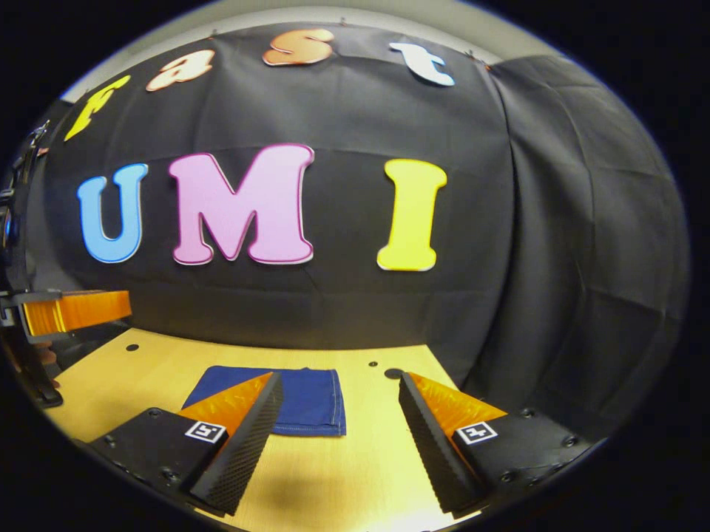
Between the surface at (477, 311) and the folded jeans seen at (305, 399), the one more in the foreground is the folded jeans seen at (305, 399).
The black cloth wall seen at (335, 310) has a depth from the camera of 61.8cm.
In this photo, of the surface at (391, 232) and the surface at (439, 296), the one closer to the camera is the surface at (391, 232).
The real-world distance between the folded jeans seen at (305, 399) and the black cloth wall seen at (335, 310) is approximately 27.4cm.
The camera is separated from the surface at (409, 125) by 48.5cm.
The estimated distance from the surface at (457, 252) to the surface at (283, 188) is 48.6cm.
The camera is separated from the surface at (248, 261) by 52.7cm.
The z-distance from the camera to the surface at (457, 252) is 61.5cm.
